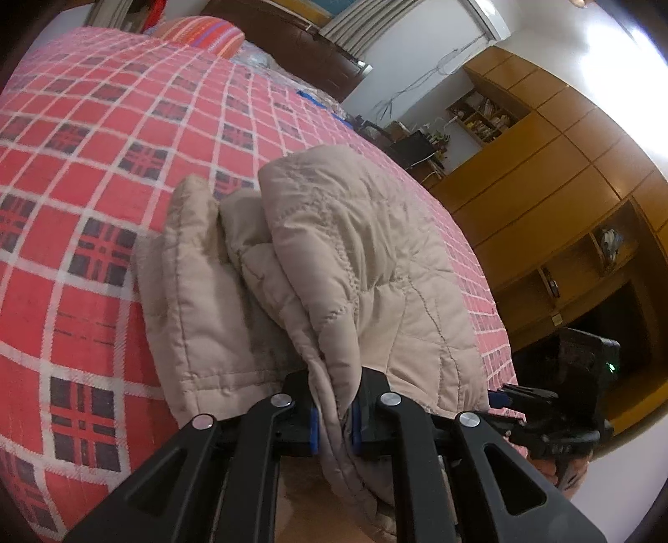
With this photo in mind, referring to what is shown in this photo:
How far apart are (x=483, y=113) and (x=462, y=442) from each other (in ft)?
10.840

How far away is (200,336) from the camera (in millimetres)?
95

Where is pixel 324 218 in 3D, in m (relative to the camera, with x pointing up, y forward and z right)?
(0.027, 0.105, -0.004)

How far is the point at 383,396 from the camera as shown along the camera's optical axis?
0.077m

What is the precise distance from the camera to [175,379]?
0.290 feet

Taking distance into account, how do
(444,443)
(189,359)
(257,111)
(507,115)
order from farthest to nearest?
(507,115)
(257,111)
(189,359)
(444,443)

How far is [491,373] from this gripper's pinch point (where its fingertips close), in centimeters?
46.1

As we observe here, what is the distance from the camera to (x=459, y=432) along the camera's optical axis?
58mm

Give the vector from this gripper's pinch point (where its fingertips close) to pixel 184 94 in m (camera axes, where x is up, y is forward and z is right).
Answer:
(0.275, 0.085, -0.190)

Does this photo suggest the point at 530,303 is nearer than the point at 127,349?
No

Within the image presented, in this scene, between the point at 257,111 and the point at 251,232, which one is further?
the point at 257,111

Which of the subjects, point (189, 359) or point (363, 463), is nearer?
point (363, 463)

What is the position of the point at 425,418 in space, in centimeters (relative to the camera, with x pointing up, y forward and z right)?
(-4.1, 6.4, 2.8)

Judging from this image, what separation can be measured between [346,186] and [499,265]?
1.776m

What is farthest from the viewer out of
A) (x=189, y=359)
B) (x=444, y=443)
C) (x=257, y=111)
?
(x=257, y=111)

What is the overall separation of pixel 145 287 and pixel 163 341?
3.3 cm

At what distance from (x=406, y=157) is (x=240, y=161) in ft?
7.535

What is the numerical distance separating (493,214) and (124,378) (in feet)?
6.595

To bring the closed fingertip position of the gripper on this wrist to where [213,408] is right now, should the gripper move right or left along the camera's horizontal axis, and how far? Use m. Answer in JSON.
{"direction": "left", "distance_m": 0.049}

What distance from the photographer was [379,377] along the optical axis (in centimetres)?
9.0

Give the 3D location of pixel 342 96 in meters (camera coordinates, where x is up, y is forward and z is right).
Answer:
(1.896, 2.090, 0.100)

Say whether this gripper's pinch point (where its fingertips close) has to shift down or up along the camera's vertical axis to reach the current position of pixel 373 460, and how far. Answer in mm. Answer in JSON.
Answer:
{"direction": "down", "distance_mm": 22}

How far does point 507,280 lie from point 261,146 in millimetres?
1729

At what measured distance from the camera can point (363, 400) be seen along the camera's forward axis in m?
0.080

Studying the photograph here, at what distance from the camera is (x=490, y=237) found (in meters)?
1.547

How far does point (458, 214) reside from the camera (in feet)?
5.791

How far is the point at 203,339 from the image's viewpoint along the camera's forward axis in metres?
0.096
